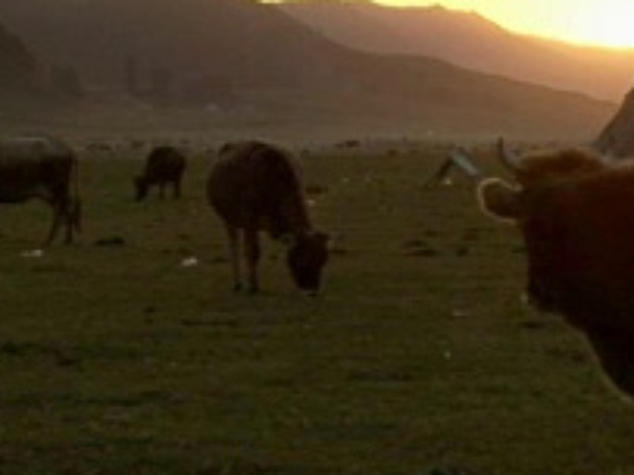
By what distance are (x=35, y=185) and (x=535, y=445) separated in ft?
69.7

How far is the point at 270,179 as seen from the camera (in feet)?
74.3

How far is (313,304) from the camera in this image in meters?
20.8

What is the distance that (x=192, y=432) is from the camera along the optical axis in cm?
1263

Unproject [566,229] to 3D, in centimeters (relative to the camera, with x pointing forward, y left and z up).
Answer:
(849, -141, 5)

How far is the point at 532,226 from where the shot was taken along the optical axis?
8.59m

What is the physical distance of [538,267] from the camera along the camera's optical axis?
28.1ft

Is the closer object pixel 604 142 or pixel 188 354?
pixel 188 354

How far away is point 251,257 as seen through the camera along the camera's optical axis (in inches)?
890

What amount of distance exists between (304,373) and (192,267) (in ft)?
36.6

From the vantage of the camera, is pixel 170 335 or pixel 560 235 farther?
pixel 170 335

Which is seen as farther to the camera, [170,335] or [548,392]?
[170,335]

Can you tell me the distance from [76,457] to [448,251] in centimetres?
1731

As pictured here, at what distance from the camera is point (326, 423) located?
12852 mm

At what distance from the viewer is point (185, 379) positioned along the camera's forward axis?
15168 mm

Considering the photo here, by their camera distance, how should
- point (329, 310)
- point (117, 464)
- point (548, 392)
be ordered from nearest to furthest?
point (117, 464), point (548, 392), point (329, 310)

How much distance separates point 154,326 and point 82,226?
725 inches

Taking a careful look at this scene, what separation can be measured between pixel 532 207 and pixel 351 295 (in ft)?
43.7

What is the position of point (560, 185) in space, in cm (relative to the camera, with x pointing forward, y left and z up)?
(862, -139, 30)

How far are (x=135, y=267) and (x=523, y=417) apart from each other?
1447cm

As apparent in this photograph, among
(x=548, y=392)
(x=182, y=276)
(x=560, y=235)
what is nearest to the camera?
(x=560, y=235)

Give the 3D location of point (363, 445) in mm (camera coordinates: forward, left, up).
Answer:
(11985, -371, -1634)

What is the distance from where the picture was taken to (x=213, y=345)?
17.5m
